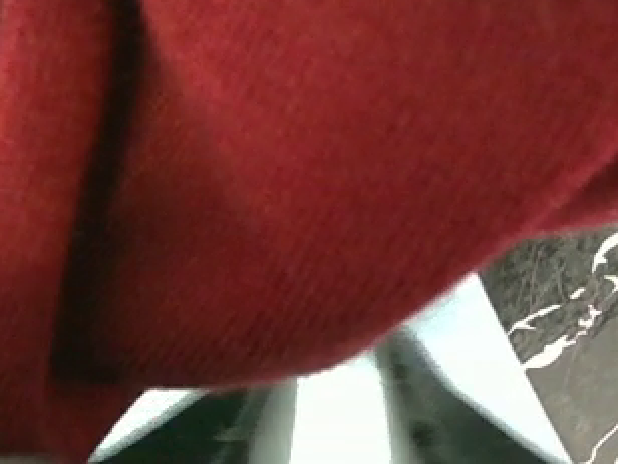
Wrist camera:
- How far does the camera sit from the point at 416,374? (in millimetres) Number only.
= 114
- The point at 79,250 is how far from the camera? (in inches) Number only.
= 2.3
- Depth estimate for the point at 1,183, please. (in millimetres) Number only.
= 51
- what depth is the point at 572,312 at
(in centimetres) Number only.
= 17.0
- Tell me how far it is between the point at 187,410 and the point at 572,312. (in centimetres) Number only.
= 10.3
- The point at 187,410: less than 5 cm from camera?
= no
